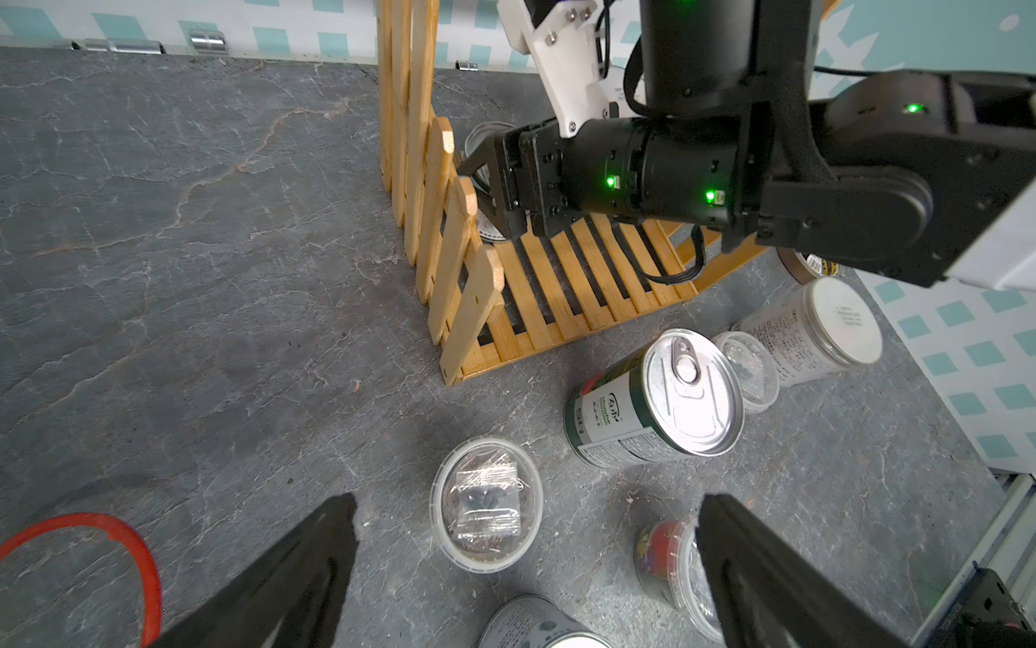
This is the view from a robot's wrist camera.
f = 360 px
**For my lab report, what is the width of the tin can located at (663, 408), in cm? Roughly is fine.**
Close to 7 centimetres.

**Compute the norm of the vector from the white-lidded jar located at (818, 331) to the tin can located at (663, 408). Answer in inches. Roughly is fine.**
They're about 9 inches apart.

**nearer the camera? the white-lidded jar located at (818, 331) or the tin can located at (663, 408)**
It's the tin can.

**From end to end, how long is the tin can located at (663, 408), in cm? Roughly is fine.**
Approximately 13 centimetres.

